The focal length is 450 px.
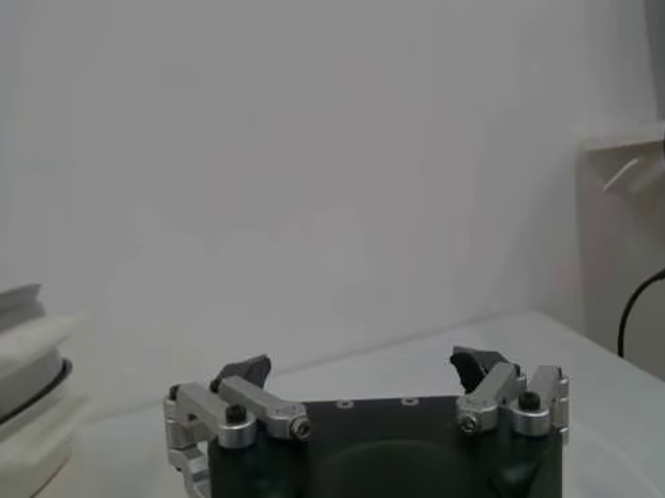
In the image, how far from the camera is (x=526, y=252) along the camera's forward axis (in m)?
0.623

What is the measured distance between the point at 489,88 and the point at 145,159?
0.461 meters

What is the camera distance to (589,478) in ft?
0.958

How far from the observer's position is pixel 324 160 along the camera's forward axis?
1.952 ft

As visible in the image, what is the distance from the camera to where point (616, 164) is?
59.8cm

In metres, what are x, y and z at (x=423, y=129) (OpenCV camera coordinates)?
(0.120, -0.158, 0.591)

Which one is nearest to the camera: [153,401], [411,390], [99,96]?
[411,390]

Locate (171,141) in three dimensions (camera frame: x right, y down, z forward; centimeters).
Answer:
(-21.1, -14.0, 58.7)

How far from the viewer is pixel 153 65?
575 millimetres

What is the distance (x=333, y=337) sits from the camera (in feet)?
2.076

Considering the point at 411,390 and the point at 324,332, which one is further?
the point at 324,332

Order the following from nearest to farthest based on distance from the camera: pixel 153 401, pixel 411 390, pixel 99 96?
pixel 411 390
pixel 99 96
pixel 153 401

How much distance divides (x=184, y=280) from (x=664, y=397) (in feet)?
1.801

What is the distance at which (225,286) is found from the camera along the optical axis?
61.9cm

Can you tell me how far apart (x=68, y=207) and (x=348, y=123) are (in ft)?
1.272

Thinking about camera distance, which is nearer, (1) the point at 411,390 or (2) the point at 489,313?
(1) the point at 411,390

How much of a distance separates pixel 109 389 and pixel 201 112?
409 millimetres

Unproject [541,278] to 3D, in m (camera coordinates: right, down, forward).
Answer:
(0.298, 0.042, 0.631)

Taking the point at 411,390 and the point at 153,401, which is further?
the point at 153,401

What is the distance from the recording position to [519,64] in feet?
1.908

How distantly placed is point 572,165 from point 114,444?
0.699m

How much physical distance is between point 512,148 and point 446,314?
0.806 feet

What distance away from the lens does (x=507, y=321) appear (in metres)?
0.618
